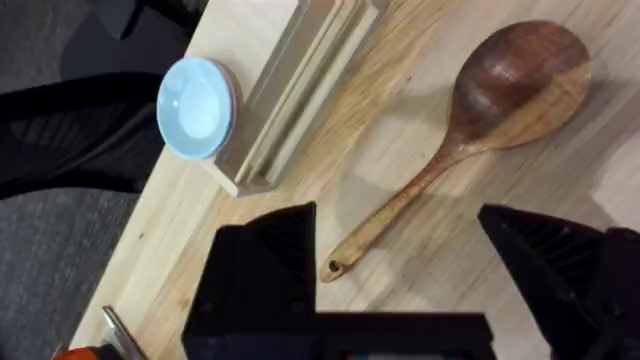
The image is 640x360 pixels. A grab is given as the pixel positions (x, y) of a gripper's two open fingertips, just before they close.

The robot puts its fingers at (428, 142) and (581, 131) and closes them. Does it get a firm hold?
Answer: Yes

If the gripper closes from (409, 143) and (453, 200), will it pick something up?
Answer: Yes

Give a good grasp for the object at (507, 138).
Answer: [[410, 159], [440, 198]]

